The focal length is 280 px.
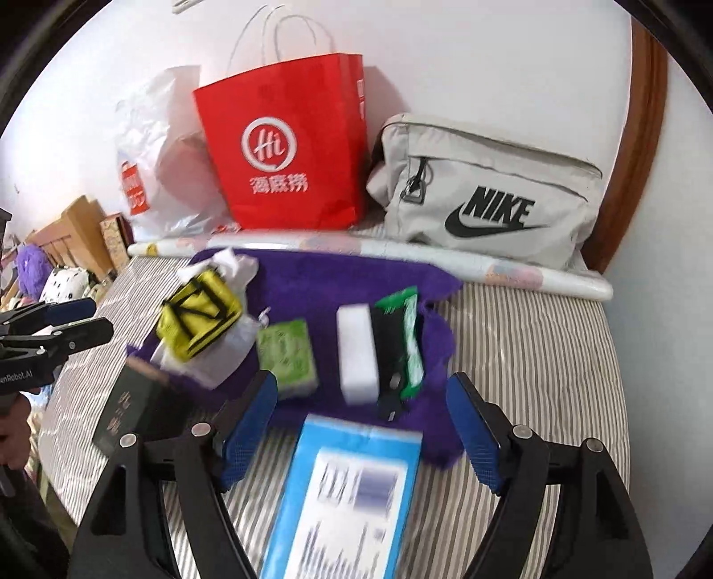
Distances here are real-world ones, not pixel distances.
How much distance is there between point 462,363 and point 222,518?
0.276 meters

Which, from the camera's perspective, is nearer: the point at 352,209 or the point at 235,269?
the point at 235,269

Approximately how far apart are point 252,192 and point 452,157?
0.993 ft

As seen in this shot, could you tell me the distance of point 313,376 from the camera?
0.244 metres

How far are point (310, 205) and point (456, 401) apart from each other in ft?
1.200

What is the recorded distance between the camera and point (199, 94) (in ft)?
0.851

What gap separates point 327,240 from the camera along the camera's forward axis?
0.360m

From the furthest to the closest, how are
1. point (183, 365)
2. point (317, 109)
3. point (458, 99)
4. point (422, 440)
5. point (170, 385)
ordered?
point (458, 99) > point (317, 109) > point (183, 365) > point (170, 385) > point (422, 440)

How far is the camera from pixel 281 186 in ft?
1.227

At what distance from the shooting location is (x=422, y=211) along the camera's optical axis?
336mm

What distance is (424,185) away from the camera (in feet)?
1.059

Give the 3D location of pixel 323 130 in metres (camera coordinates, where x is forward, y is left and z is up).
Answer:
(0.301, 0.050, 0.222)

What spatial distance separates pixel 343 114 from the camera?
0.283 meters

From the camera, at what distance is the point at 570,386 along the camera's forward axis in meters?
0.245

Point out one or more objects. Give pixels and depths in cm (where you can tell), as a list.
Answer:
- dark green booklet (129, 412)
- green wrapper (412, 341): 25.7 cm
- red paper bag (285, 152): 32.9 cm
- purple fluffy cloth (339, 276): 34.3 cm
- blue box (343, 499): 14.9 cm
- green tissue pack (288, 356): 25.2 cm

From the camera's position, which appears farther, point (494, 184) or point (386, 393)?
point (494, 184)

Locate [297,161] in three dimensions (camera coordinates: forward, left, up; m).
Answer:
(0.339, 0.089, 0.196)

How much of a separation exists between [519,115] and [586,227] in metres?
0.211
